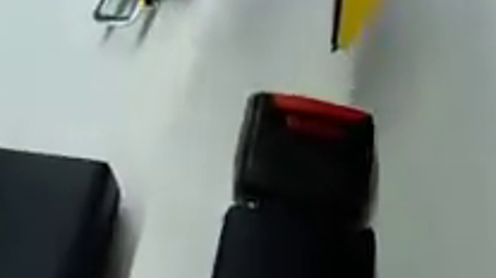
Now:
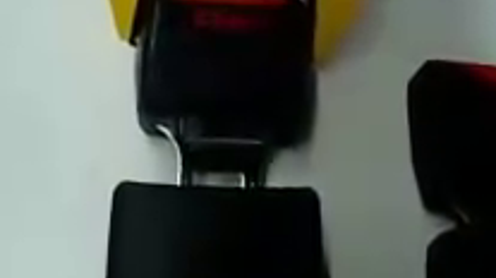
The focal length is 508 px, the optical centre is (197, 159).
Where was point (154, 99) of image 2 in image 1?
moved
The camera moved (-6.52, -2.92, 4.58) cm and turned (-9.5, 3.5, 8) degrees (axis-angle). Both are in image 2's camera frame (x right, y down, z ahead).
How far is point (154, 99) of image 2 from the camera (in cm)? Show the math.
In image 1: it moved, so can't triangulate
Estimated depth ≈ 14.3 cm
